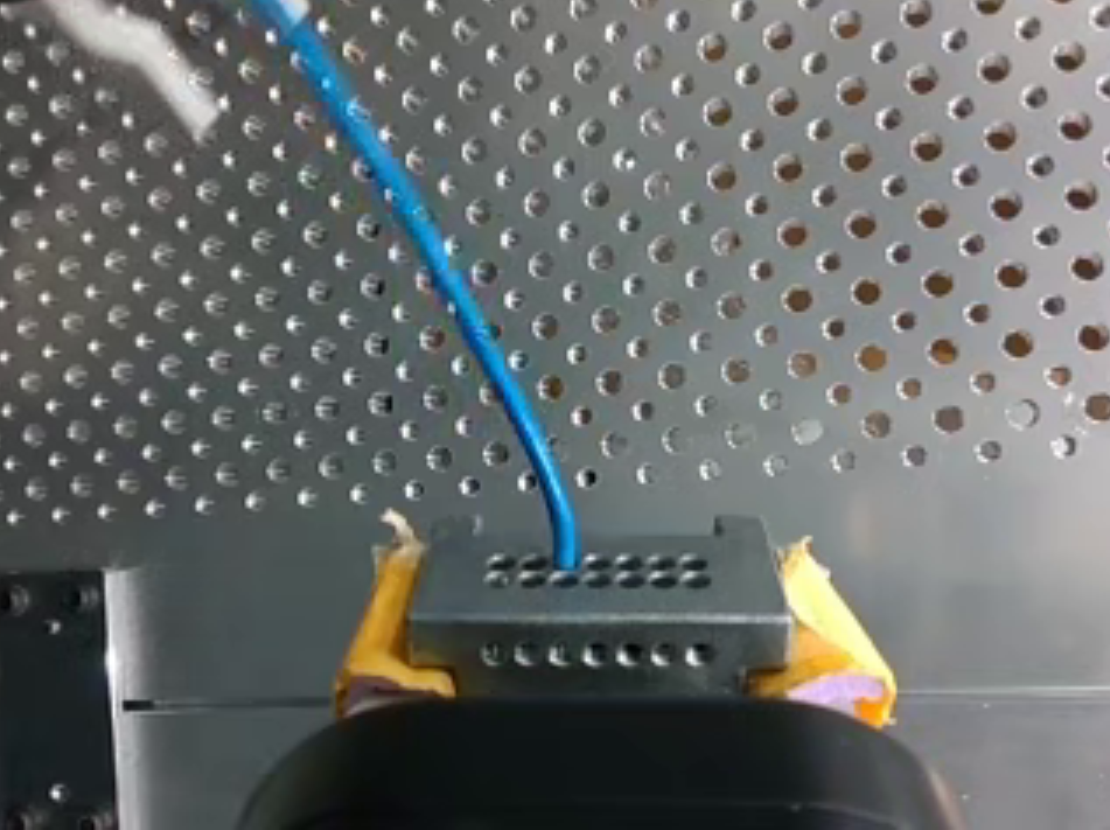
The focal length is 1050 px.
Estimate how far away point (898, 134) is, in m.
0.31
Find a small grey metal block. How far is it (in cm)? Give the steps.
Pixel: (663, 621)
Edges: (410, 611), (785, 606)
Size in the image = √((785 − 410)² + (611 − 606)²) = 375 px
Real size ≈ 3.9 cm
Distance = focal length × real size ÷ size in the image = 1050 × 3.9 ÷ 375 = 10.9 cm
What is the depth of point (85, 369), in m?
0.39
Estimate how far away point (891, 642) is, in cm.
31.2
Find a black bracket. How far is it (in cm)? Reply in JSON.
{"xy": [57, 712], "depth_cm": 38.3}
